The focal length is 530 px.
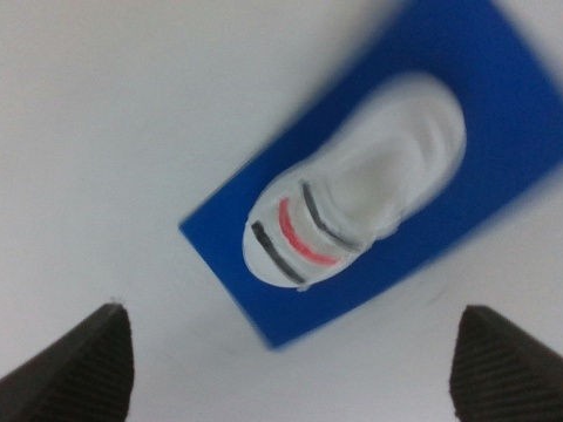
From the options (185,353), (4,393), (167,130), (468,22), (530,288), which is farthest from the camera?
(185,353)

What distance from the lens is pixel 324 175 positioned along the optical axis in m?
0.241

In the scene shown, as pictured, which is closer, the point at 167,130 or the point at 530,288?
the point at 530,288

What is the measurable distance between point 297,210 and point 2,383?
0.172m

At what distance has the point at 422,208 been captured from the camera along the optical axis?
26.7 cm

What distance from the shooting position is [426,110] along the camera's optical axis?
0.243m

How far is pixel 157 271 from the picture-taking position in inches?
12.69

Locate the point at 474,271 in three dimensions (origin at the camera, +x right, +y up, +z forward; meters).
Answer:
(0.096, -0.030, 0.271)

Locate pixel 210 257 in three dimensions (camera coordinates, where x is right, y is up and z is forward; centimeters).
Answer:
(-4.2, -2.7, 30.8)

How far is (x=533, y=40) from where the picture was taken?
233mm

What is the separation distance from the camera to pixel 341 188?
0.766 feet

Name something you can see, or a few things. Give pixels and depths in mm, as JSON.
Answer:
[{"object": "shoe", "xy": [355, 192], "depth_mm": 233}, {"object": "blue mat", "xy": [524, 95], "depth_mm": 240}]

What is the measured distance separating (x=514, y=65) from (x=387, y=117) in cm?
5.7

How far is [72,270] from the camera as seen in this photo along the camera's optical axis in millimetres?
341

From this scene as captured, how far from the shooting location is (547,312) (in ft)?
0.878

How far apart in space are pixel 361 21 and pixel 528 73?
7.6 centimetres

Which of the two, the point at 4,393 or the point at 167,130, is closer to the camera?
the point at 4,393

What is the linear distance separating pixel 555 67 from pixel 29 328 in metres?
0.352
